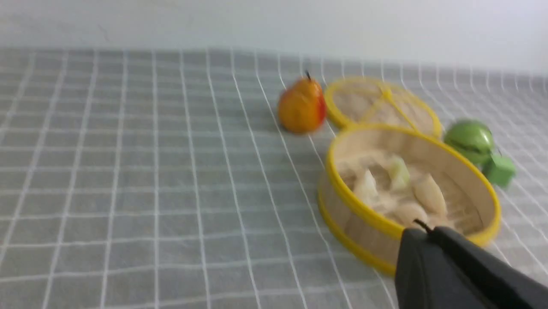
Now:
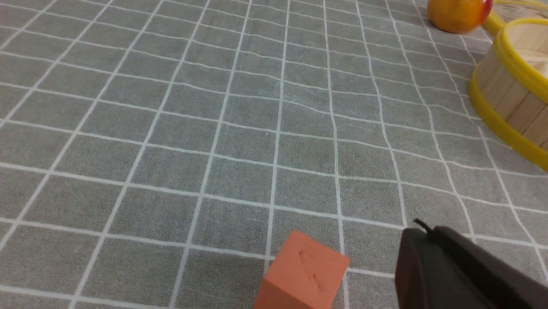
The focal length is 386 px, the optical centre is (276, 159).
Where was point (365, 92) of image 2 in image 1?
[232, 229]
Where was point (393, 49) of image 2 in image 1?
[254, 170]
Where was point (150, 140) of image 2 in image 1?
out of view
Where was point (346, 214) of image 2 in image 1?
out of view
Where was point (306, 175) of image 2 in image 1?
out of view
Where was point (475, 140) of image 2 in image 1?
[324, 256]
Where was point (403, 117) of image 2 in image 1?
[265, 249]
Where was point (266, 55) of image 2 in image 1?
[138, 214]
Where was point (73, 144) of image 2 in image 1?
out of view
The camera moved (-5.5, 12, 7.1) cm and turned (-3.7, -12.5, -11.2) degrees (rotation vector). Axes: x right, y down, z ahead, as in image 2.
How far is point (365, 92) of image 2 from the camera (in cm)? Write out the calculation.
In image 1: (232, 229)
Lens distortion: small
With the camera's turn undone = (232, 229) rotated by (3.7, 12.5, 11.2) degrees = (306, 202)
Parallax in y = 202 − 92 = 110 px
Pixels from centre = 202 − 159 = 43 px
Depth = (focal length × move down − pixels from centre × move ahead) ÷ parallax = (386 × 12 − 43 × 7.1) ÷ 110 = (4632 − 305.3) ÷ 110 = 4326.7 ÷ 110 = 39.3 cm
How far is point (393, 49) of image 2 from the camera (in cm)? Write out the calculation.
In image 1: (254, 170)
Lens distortion: small
With the camera's turn undone = (254, 170) rotated by (3.7, 12.5, 11.2) degrees = (339, 149)
Parallax in y = 149 − 49 = 100 px
Pixels from centre = 149 − 159 = -10 px
Depth = (focal length × move down − pixels from centre × move ahead) ÷ parallax = (386 × 12 − (-10) × 7.1) ÷ 100 = (4632 − (-71)) ÷ 100 = 4703 ÷ 100 = 47.0 cm
